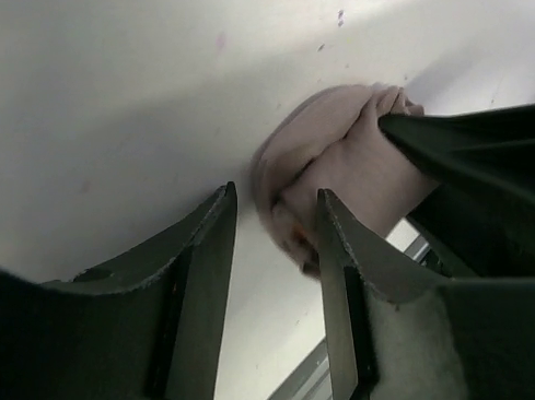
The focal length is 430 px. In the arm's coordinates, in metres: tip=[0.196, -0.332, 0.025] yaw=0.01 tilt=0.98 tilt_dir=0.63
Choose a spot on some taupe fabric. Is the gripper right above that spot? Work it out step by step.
Taupe fabric: pixel (329, 146)
Where the gripper would land: (242, 181)
Offset right in the picture: about 0.036 m
Offset up in the picture: about 0.007 m
Picture right, in the arm's axes = (cos(yaw), sin(yaw)) = (cos(0.01), sin(0.01)) = (1.000, 0.010)
Picture up, in the arm's axes = (-sin(yaw), cos(yaw)) = (-0.010, 1.000)
Move = offset right * picture right + offset up * picture up = 0.036 * (1.000, 0.010) + 0.007 * (-0.010, 1.000) = (0.036, 0.007) m
Goal = tip + move = (0.196, -0.332) + (0.036, 0.007) = (0.232, -0.325) m
Distance to move = sqrt(0.036^2 + 0.007^2) = 0.037 m
Lined up (within 0.02 m)? 0.037 >= 0.02, so no
